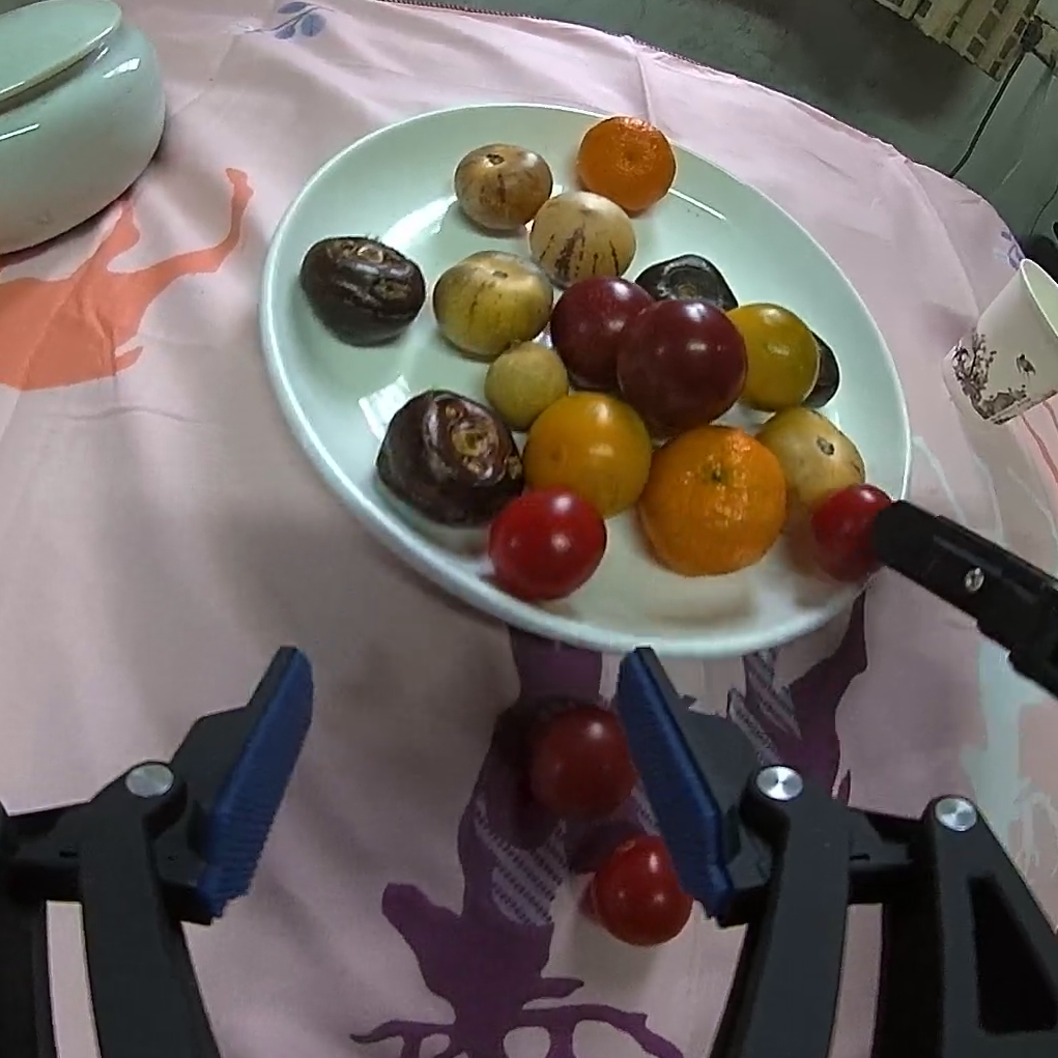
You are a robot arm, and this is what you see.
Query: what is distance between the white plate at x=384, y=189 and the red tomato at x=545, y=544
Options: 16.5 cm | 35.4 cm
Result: 16.5 cm
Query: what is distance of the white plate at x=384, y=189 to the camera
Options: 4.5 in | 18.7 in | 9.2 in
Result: 9.2 in
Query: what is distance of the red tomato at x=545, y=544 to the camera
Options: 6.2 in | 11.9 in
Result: 6.2 in
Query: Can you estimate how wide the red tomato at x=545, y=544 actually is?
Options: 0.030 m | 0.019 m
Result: 0.030 m
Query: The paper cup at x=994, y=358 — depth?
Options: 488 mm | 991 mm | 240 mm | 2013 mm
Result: 240 mm
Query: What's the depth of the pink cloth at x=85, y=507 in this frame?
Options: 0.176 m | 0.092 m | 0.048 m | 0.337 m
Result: 0.176 m
